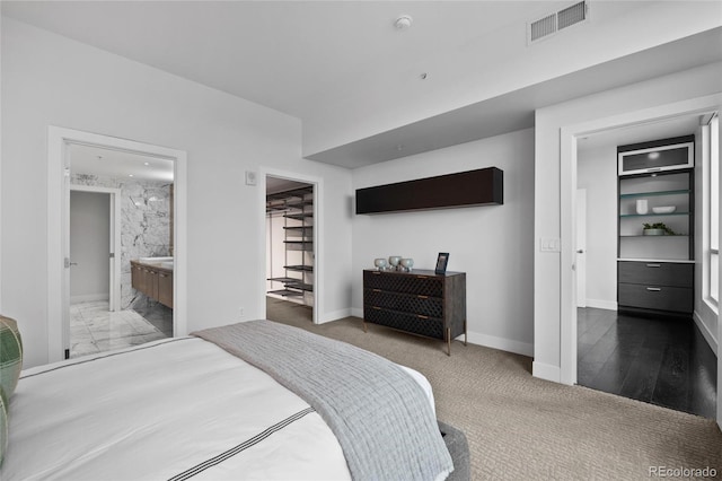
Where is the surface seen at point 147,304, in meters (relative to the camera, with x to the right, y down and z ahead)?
(-3.95, 1.18, 5.92)

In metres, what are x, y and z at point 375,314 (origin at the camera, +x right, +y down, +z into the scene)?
(0.18, 0.92, 4.00)

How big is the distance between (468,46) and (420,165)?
1.66m

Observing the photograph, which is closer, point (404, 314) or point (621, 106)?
point (621, 106)

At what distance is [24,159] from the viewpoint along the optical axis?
2.39 meters

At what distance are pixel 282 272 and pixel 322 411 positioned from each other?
5.90 m

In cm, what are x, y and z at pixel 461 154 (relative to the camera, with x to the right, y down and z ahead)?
(120, -102, 380)

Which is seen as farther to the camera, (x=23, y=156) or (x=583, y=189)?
(x=583, y=189)

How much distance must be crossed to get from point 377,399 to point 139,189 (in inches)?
249

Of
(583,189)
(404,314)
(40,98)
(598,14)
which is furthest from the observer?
(583,189)

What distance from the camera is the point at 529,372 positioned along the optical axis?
2.87m

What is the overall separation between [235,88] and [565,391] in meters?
4.17

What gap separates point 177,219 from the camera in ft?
10.3

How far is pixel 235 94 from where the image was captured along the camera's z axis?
3.56 meters

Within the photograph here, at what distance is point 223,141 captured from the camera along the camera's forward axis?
3514 millimetres

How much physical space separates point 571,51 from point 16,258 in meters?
4.24

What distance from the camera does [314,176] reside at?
4461 millimetres

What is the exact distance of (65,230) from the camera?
2.59 m

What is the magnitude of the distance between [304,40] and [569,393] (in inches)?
137

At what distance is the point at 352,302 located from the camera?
506 centimetres

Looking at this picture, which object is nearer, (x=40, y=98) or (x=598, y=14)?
(x=598, y=14)

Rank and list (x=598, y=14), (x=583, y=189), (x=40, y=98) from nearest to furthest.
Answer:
1. (x=598, y=14)
2. (x=40, y=98)
3. (x=583, y=189)

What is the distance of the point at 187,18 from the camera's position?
2.37 metres
